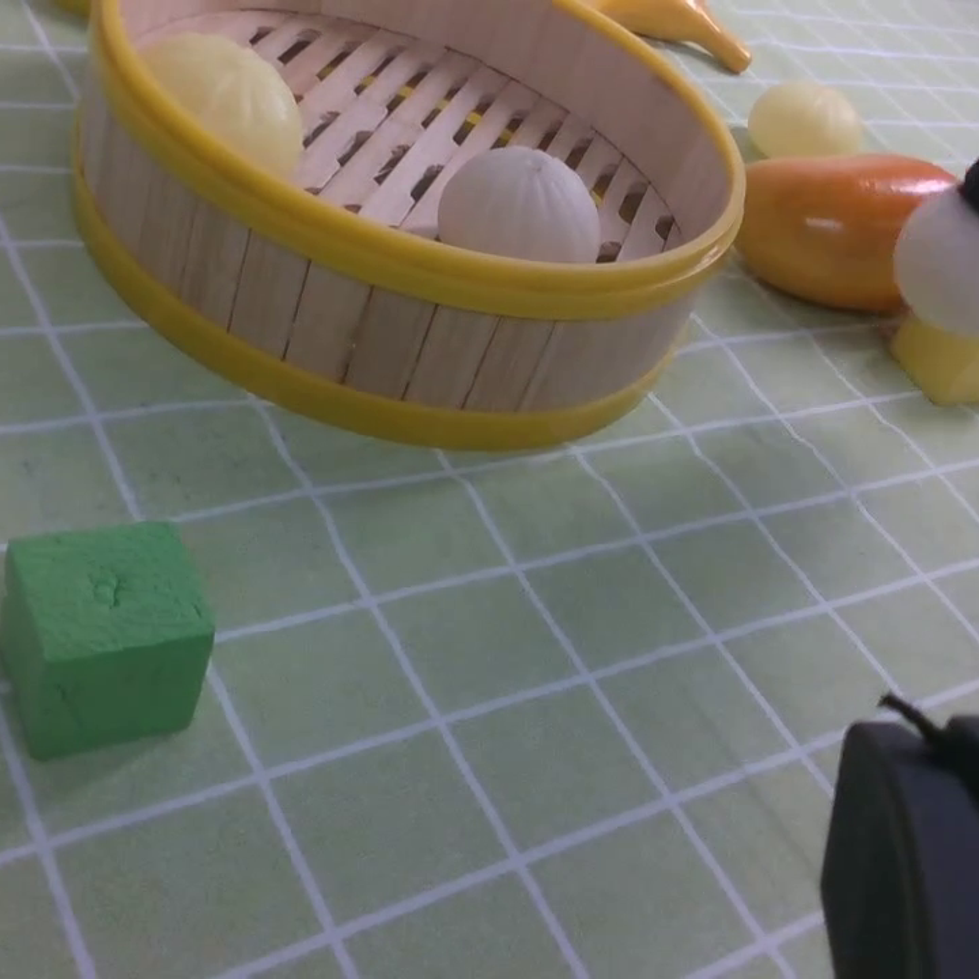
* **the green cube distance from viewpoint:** 25.0 centimetres
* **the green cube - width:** 4.6 centimetres
